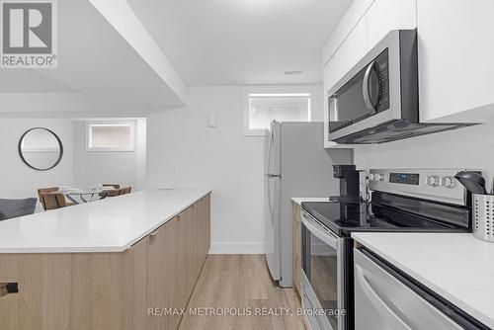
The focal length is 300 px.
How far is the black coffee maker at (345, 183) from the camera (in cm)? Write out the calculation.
Opposite edges: (345, 164), (345, 201)
Physical size: about 29.3 cm
Size in the image = 201 - 164 = 37 px
Depth = focal length * physical size / size in the image = 300 * 29.3 / 37 = 237.6 cm
